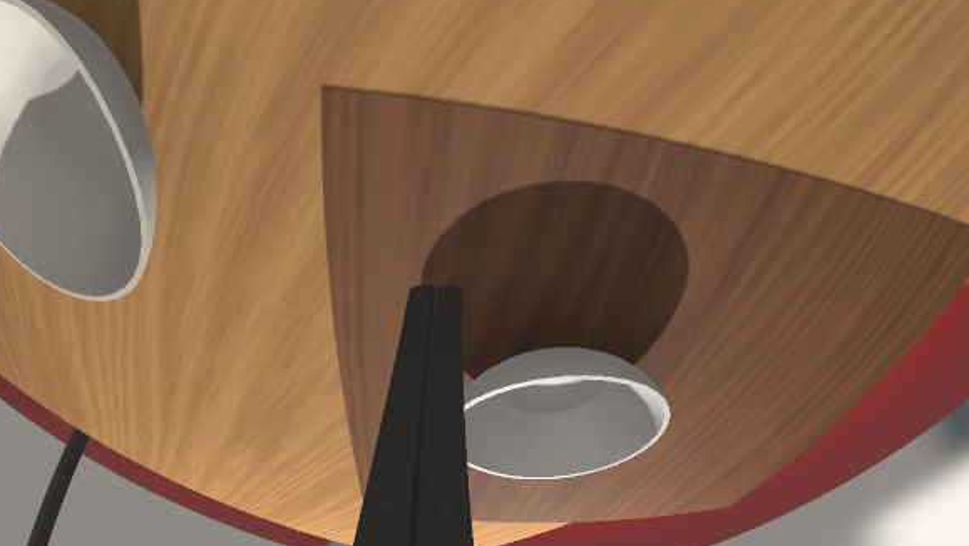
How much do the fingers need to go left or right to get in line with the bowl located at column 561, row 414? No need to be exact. 5 cm right
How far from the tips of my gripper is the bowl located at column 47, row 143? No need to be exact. ~20 cm
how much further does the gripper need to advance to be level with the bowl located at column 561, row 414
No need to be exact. ~5 cm
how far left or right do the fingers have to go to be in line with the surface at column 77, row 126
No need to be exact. 16 cm left
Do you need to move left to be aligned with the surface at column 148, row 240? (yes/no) yes
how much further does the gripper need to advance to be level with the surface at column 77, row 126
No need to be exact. ~6 cm
